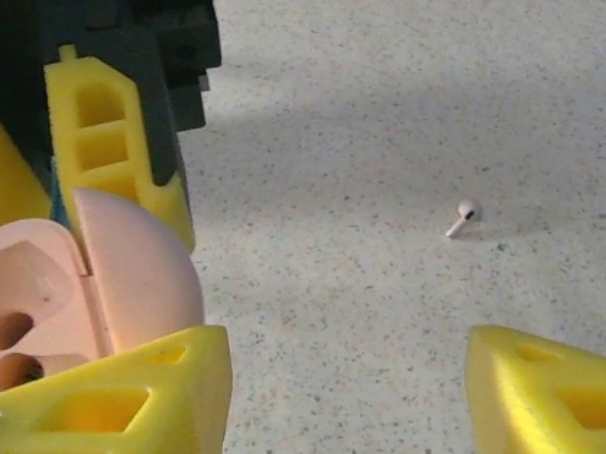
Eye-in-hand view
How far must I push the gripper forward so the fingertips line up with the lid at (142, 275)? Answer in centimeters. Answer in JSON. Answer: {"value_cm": 1.3}
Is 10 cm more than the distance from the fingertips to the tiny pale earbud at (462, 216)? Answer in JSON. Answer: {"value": false}
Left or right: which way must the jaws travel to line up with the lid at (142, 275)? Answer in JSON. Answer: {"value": "left"}
